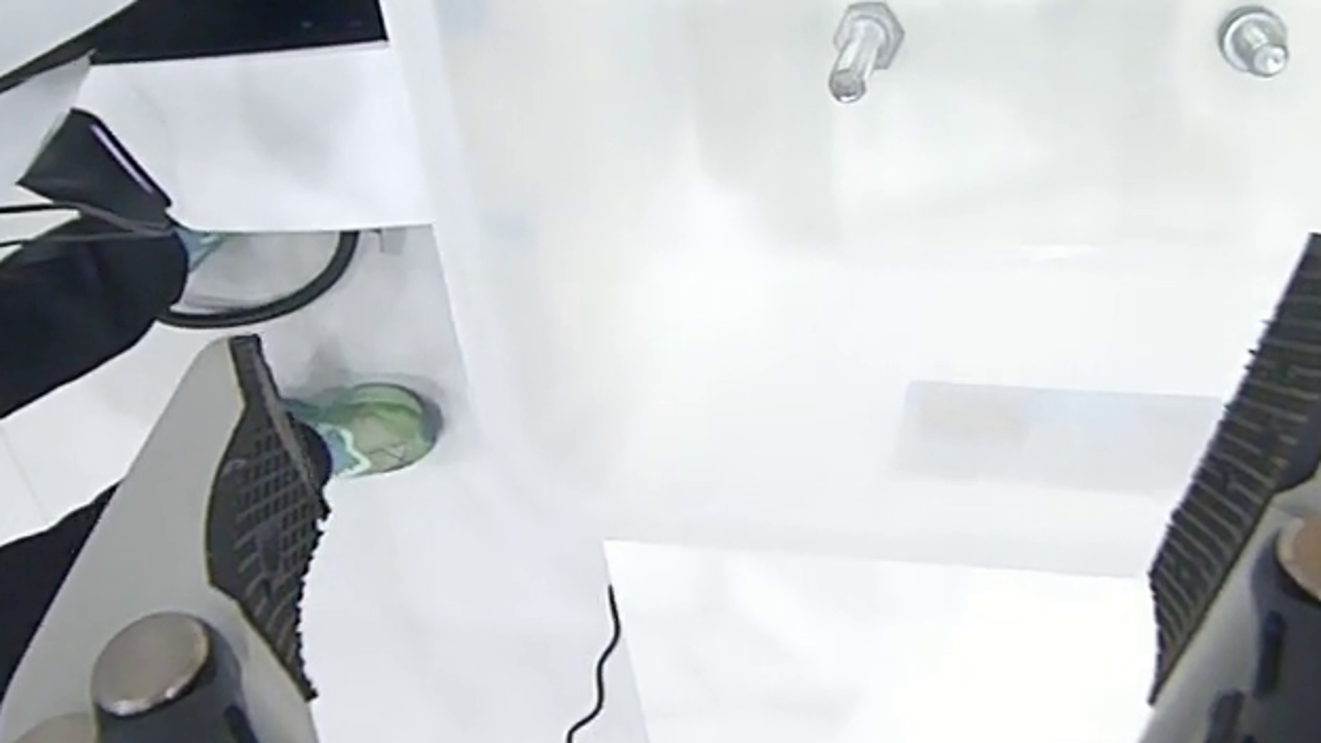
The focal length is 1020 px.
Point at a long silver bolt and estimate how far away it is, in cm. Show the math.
Pixel: (864, 41)
Endpoints: (837, 100), (885, 4)
Size in pixels = √((885 - 837)² + (100 - 4)²) = 107 px
Physical size ≈ 2.4 cm
Distance from the camera = focal length × physical size / size in pixels = 1020 × 2.4 / 107 = 22.9 cm
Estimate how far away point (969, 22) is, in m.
0.220
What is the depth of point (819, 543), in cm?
17.5
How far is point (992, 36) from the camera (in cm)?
22.1
